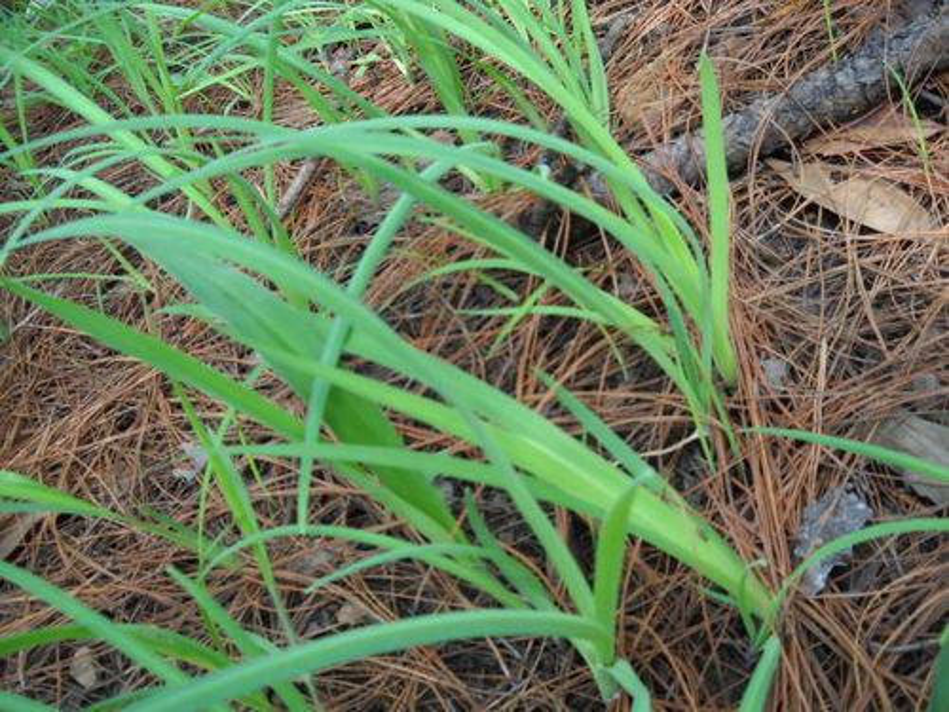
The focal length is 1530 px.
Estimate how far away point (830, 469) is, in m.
0.70
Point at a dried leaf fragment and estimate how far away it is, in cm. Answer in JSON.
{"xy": [856, 198], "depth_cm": 78.2}
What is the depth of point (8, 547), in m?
0.83
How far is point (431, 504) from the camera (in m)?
0.65
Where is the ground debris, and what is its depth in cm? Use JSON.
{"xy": [828, 528], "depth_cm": 68.0}
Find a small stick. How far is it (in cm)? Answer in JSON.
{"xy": [297, 188], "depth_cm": 90.1}
